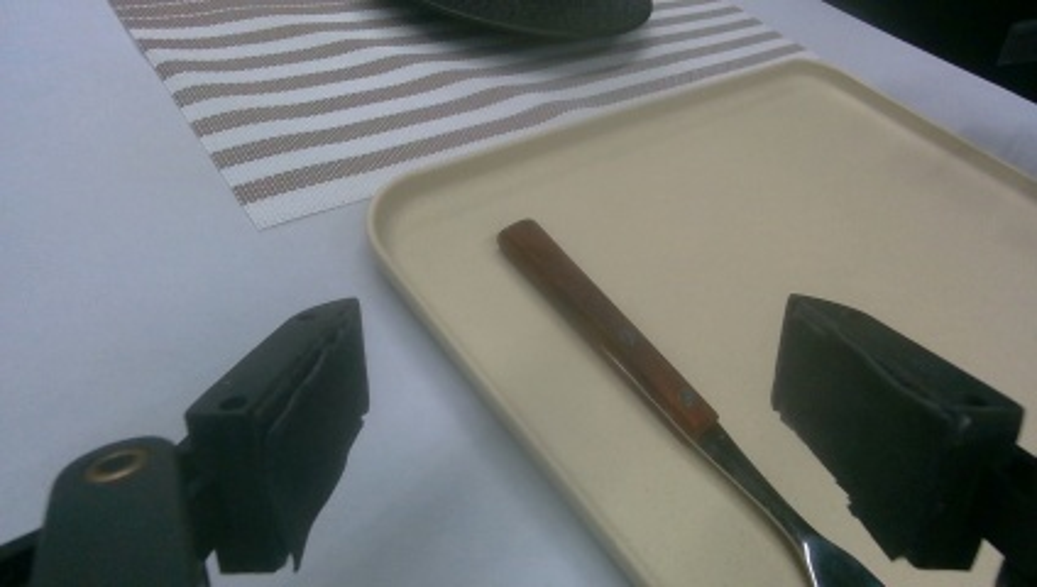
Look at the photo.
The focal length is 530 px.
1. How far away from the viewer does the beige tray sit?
27.6 centimetres
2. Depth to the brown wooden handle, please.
19.6 centimetres
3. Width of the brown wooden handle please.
1.5 centimetres
